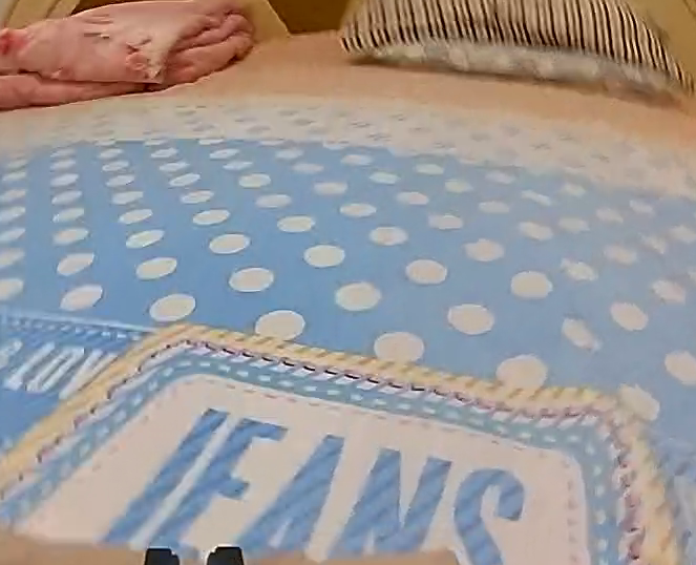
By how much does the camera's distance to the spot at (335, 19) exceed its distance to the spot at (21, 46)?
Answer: The spot at (335, 19) is 39 cm farther back.
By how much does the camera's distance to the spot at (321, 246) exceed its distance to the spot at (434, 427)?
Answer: The spot at (321, 246) is 17 cm farther back.
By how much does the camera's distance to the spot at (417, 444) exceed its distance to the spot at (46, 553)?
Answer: The spot at (417, 444) is 11 cm farther back.
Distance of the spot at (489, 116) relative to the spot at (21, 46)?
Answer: My estimate is 81 cm.
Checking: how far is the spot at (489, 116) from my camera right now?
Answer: 83 cm from the camera.
